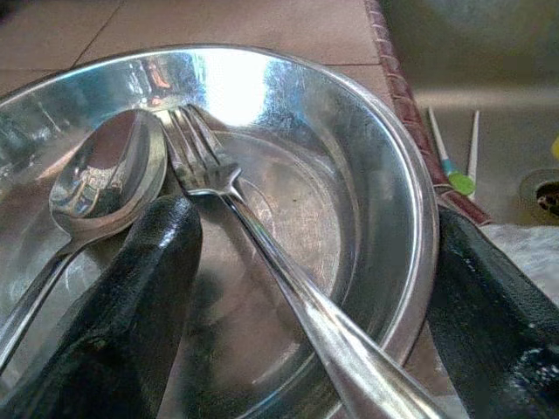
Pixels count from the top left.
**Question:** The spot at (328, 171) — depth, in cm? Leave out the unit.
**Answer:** 14.0

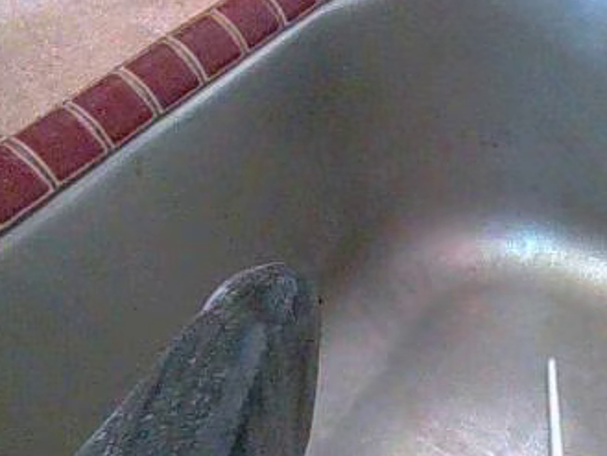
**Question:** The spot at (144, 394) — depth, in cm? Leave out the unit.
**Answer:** 7.0

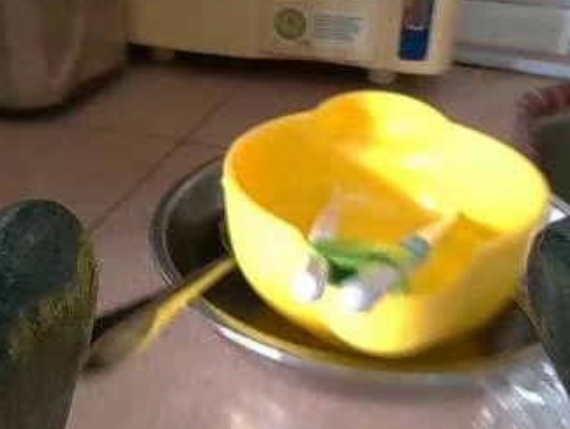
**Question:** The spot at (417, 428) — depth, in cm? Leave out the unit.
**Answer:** 21.6

